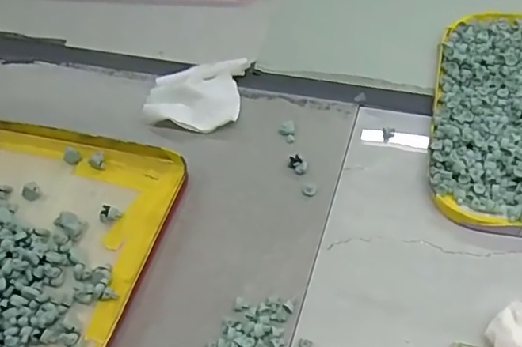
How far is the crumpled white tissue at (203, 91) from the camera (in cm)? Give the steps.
Endpoints: (142, 109), (239, 93)
Physical size ≈ 7.9 cm
Size in pixels = √((239 − 142)² + (109 − 93)²) = 98 px
Focal length ≈ 530 px
Depth = focal length × physical size / size in pixels = 530 × 7.9 / 98 = 42.7 cm
